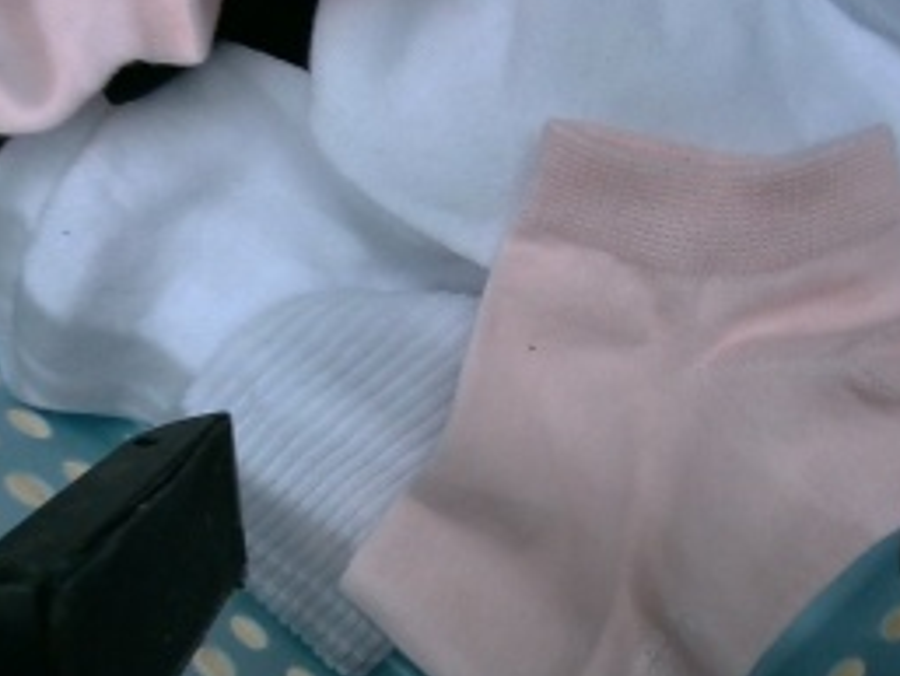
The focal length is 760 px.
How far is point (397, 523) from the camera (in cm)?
14.6
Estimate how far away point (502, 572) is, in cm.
14.4
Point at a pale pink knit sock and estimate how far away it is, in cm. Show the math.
Location: (726, 341)
Edge pixels: (420, 665), (896, 166)
Apparent span = sqrt((896 - 420)^2 + (665 - 166)^2) = 690 px
Actual span ≈ 13.1 cm
Depth = focal length * actual span / apparent span = 760 * 13.1 / 690 = 14.4 cm
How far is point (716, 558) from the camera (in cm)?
13.9
